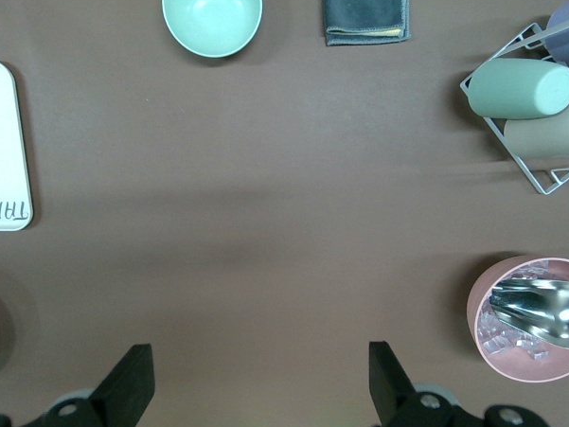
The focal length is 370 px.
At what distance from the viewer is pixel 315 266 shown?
61.4cm

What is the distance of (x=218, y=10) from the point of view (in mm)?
540

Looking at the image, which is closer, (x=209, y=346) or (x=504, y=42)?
(x=504, y=42)

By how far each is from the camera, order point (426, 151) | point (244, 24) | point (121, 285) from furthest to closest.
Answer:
point (121, 285) → point (426, 151) → point (244, 24)

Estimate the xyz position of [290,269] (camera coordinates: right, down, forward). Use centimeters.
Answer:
(1.0, 9.4, 61.6)

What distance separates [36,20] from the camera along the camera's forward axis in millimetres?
551

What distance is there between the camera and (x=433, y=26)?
1.779ft

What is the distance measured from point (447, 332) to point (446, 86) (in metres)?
0.411

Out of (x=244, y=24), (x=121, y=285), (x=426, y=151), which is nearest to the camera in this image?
(x=244, y=24)

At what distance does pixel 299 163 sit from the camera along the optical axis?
58.3cm

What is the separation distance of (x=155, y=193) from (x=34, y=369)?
404 millimetres

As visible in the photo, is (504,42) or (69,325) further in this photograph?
(69,325)

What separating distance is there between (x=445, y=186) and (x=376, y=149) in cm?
12.8

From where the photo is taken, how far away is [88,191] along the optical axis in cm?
59.7

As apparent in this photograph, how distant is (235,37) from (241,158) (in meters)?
0.179

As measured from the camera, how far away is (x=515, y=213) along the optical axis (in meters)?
0.591

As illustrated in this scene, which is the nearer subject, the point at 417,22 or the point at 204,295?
the point at 417,22

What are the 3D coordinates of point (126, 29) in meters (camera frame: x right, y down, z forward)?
(-0.239, -0.278, 0.551)

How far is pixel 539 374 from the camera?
0.561m

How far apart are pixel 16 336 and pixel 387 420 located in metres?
0.757

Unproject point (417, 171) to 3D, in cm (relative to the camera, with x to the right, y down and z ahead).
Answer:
(21.1, -6.6, 58.2)

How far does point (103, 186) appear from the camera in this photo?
1.952 feet

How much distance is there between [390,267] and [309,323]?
169 millimetres
